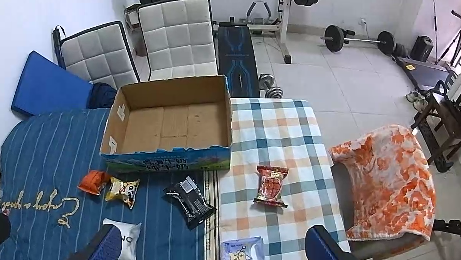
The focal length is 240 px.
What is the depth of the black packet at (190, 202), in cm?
70.4
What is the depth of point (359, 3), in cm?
191.1
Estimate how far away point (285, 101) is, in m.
0.856
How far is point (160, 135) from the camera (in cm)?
79.5
